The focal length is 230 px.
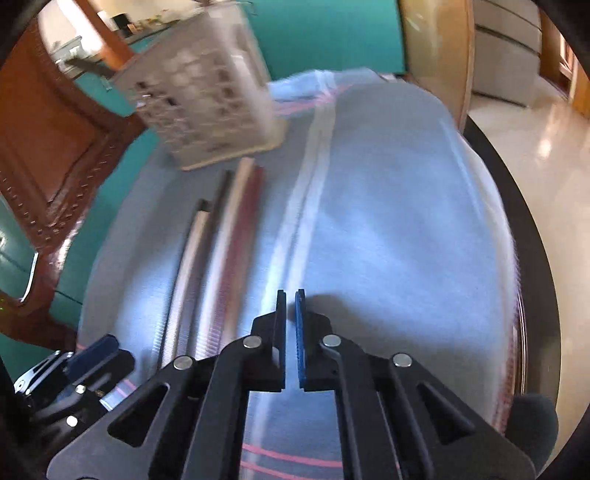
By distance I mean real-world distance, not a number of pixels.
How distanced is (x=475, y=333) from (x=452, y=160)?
12.4 cm

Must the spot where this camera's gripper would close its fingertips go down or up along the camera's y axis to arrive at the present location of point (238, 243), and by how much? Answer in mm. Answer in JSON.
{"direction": "up", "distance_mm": 34}

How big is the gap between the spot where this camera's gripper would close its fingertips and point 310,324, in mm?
36

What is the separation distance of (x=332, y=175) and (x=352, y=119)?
73 millimetres

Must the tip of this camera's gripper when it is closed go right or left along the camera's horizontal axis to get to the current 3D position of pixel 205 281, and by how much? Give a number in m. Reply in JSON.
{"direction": "left", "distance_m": 0.063}

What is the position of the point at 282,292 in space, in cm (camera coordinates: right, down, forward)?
(-0.5, 2.9, 12.3)

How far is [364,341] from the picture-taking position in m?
0.105

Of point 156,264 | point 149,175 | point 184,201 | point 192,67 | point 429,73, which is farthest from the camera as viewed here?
point 429,73

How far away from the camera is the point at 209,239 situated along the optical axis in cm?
17.4

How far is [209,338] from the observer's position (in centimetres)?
12.9

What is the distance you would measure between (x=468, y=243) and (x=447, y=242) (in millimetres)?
14

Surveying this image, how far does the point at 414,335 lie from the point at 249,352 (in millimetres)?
81

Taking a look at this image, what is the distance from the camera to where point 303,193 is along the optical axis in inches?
6.65

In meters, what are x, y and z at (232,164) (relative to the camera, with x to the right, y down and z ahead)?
(-0.061, -0.077, 0.222)

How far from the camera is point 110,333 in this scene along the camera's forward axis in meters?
0.156

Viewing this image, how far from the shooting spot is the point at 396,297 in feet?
0.359

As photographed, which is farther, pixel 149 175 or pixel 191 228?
pixel 149 175

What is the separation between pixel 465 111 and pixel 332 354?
3.050 ft

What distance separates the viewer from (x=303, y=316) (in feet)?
0.324

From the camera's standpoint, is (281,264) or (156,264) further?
(156,264)

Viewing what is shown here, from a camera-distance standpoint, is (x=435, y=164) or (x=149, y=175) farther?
(x=149, y=175)

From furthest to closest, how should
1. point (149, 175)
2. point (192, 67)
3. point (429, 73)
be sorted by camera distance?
1. point (429, 73)
2. point (149, 175)
3. point (192, 67)

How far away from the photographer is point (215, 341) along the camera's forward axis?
127 mm

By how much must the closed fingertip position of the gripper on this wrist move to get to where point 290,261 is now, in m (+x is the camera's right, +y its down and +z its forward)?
(-0.002, -0.022, 0.014)

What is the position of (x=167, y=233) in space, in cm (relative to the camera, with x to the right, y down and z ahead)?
(-12.1, -0.6, 19.8)

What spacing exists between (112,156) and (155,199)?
0.092 meters

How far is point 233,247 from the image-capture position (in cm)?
16.1
